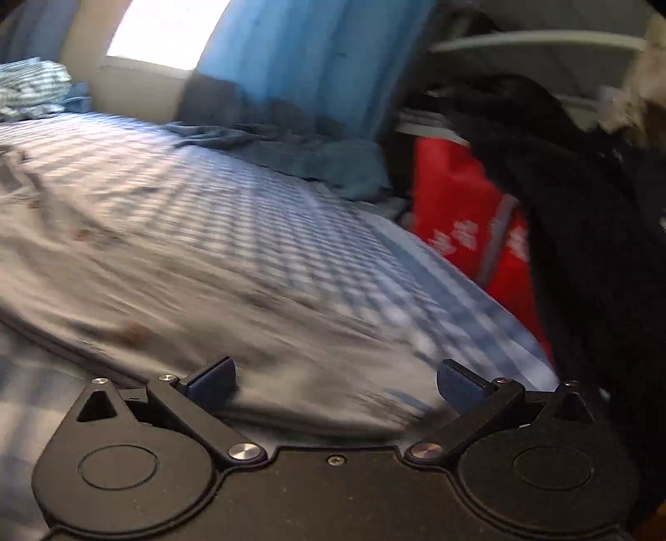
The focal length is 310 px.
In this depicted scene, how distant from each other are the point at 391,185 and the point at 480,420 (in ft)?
3.634

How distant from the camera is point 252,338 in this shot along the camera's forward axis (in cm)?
18.4

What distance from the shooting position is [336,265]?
1.259 ft

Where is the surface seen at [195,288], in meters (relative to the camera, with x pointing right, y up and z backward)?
(-0.099, -0.001, -0.203)

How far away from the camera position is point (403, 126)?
48.35 inches

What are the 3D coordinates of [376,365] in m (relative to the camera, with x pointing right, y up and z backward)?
(0.027, -0.054, -0.209)

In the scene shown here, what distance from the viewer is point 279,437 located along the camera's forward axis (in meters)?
0.130

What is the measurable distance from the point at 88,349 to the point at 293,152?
1165 millimetres

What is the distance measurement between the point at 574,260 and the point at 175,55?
5.358 ft

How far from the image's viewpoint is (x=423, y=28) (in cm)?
106.0

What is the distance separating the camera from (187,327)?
0.166 m

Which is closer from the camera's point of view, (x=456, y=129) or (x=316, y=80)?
(x=456, y=129)

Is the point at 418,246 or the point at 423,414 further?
the point at 418,246

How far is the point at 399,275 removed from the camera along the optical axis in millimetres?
427

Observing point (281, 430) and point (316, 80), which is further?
point (316, 80)

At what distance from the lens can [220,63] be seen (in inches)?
41.67

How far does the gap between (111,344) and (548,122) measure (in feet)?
1.829

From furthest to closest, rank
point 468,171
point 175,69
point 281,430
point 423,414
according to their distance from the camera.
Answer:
point 175,69
point 468,171
point 423,414
point 281,430

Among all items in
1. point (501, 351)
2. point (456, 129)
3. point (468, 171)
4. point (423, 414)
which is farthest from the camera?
point (468, 171)

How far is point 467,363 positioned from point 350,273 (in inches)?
7.00

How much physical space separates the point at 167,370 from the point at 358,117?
1455 millimetres

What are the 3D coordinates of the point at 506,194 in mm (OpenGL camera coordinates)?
(255, 138, -404)

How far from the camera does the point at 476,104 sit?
40.2 cm
